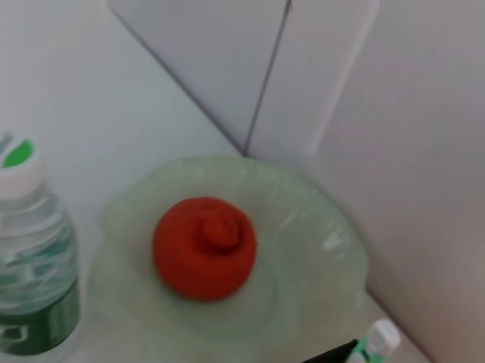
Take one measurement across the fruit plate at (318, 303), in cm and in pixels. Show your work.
True span: about 21.8 cm
Opposite edges: (98, 259), (366, 259)
Apparent span = 366 - 98 = 268 px
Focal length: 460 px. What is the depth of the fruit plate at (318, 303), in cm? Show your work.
Depth = focal length * true span / apparent span = 460 * 21.8 / 268 = 37.4 cm
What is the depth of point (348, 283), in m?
0.380
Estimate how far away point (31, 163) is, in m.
0.213
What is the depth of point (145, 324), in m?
0.354
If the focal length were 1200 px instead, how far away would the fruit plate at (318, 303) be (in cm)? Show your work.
Depth = focal length * true span / apparent span = 1200 * 21.8 / 268 = 97.6 cm
